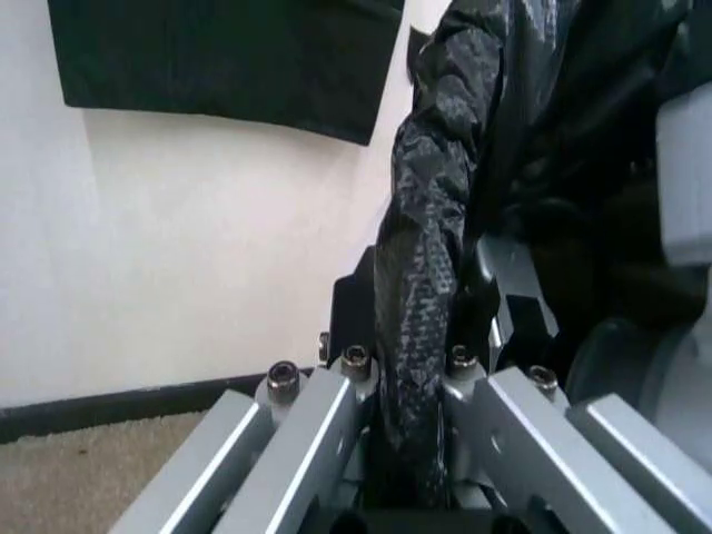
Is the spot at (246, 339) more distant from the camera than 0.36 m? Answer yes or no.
yes
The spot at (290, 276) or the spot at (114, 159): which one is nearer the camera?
the spot at (114, 159)
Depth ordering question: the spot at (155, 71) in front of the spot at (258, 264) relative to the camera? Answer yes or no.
yes
